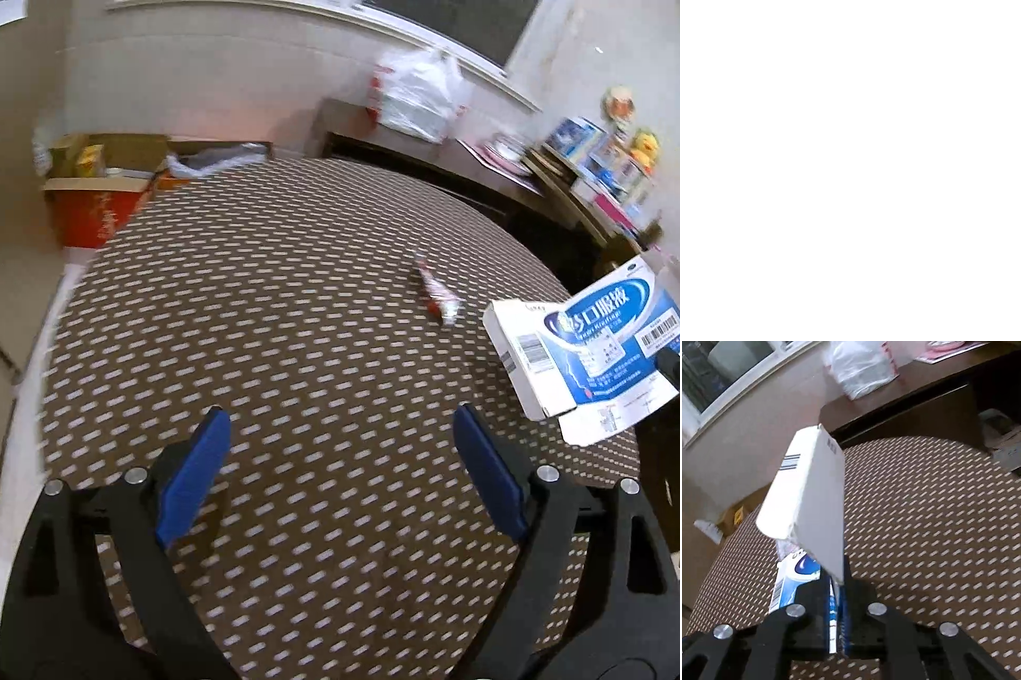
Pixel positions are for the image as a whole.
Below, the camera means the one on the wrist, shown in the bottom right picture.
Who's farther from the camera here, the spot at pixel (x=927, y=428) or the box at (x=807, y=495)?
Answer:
The spot at pixel (x=927, y=428).
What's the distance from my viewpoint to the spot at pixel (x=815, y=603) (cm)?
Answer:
~8.7 cm.
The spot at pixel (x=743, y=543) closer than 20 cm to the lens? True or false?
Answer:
False.
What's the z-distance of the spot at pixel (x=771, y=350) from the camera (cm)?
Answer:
~97.2 cm.
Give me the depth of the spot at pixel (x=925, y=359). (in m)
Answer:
~0.806 m.
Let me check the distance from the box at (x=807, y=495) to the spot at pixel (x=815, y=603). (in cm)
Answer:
~4.3 cm.
